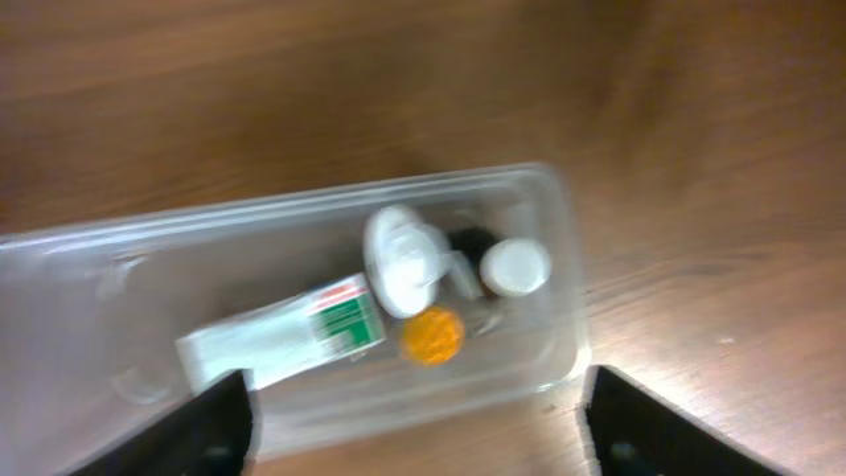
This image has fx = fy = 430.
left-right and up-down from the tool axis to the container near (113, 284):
left 22 cm, down 9 cm
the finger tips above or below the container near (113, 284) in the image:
below
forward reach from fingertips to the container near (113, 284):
19 cm
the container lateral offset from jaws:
left 22 cm
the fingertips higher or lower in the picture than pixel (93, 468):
higher
